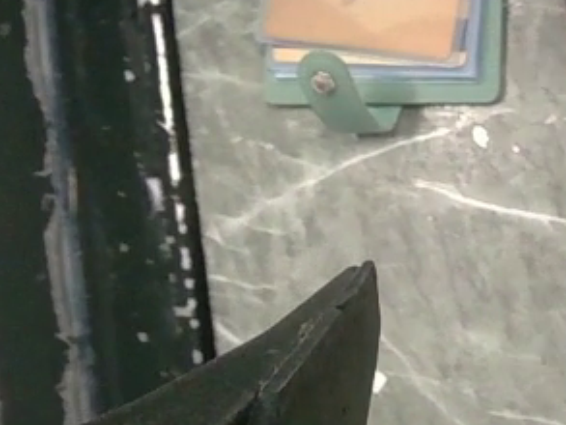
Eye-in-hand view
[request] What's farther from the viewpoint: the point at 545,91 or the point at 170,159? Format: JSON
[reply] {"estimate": "point at 170,159"}
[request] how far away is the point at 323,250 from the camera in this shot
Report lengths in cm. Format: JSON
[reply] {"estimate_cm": 35.5}
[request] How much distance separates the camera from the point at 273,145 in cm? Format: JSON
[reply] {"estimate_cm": 36.9}
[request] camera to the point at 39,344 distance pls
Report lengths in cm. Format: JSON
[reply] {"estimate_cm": 42.9}
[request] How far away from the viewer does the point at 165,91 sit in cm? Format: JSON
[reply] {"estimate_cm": 40.0}
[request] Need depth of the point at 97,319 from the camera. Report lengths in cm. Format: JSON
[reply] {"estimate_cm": 41.7}
